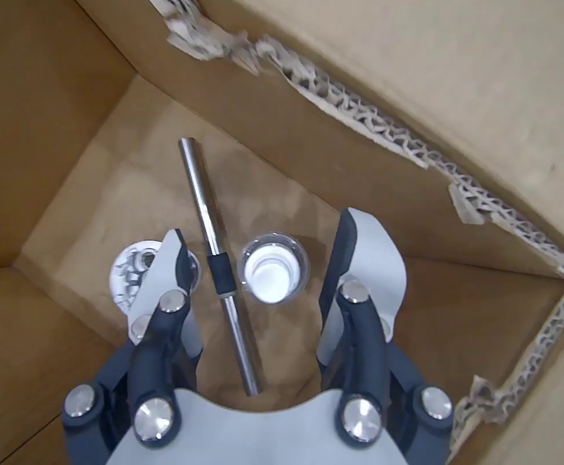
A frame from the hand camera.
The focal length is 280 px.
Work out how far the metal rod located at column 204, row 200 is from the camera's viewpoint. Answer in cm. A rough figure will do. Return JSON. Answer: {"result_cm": 23}
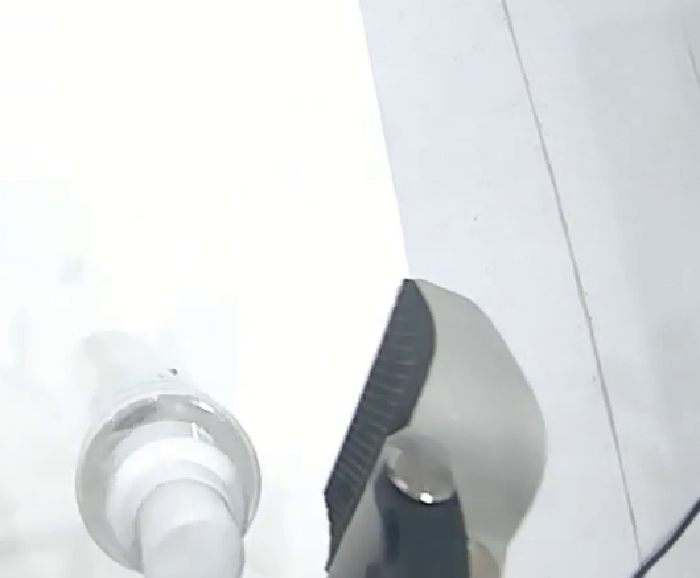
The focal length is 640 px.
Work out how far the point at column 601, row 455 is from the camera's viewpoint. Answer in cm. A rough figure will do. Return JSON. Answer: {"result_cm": 95}
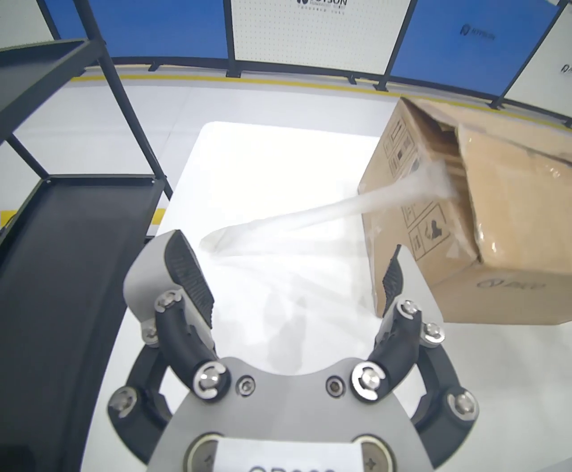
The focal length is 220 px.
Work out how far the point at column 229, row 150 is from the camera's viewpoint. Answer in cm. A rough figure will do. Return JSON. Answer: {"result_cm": 42}
